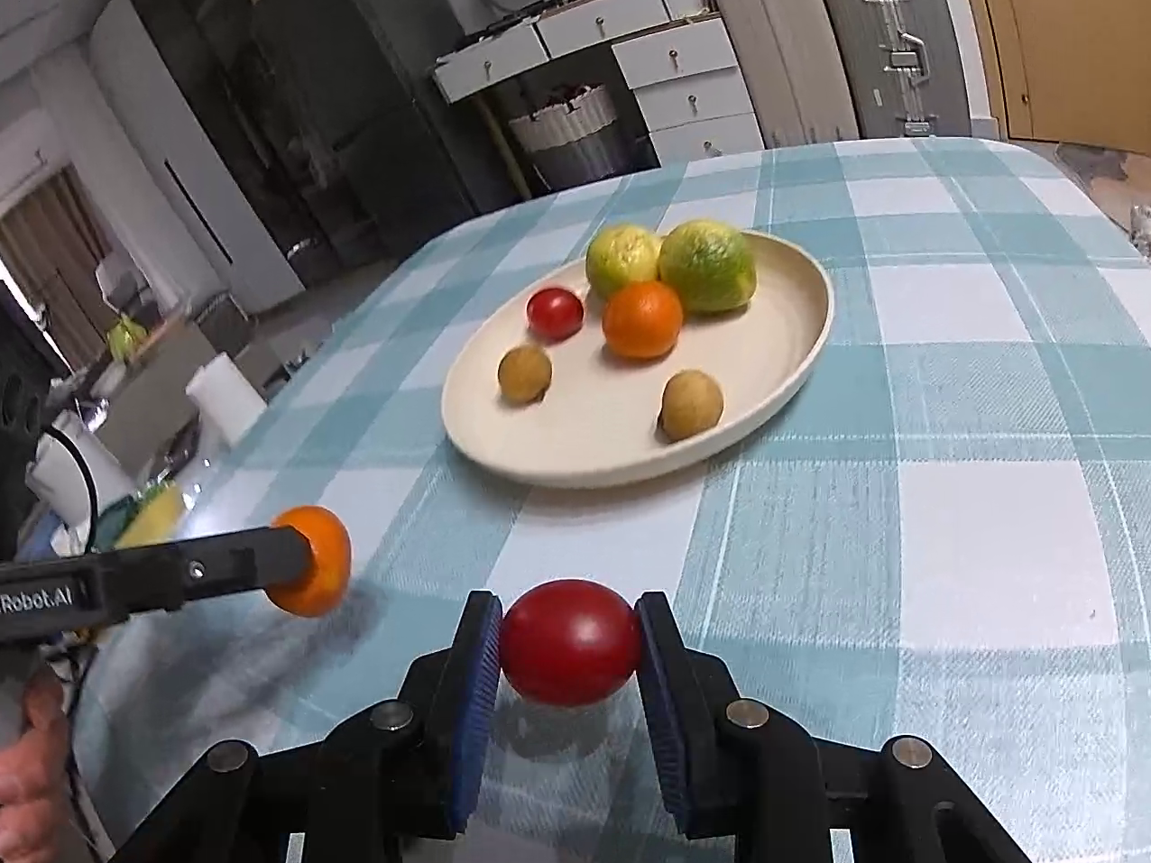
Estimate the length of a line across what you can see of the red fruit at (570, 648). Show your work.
Physical size ~ 2.6 cm
Endpoints: (570, 580), (570, 706)
Apparent size = 706 - 580 = 126 px
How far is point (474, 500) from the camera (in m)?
0.279
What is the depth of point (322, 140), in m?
2.045
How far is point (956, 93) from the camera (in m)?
1.004
